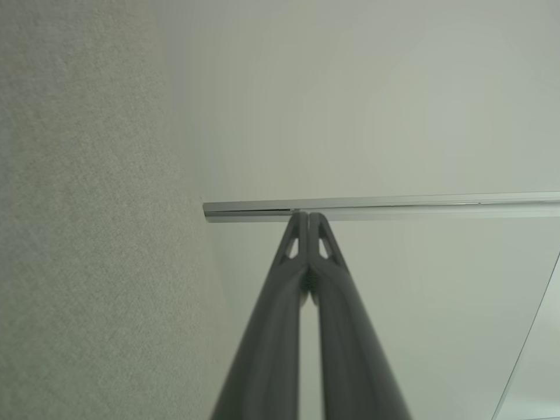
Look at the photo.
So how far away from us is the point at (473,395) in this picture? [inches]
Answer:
38.5 in
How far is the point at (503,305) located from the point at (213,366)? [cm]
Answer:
84.1 cm
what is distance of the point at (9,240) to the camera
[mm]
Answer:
160 mm
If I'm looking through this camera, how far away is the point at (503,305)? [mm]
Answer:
778 mm
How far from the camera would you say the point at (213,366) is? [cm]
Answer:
42.3 cm
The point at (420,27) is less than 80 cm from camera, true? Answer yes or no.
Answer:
yes
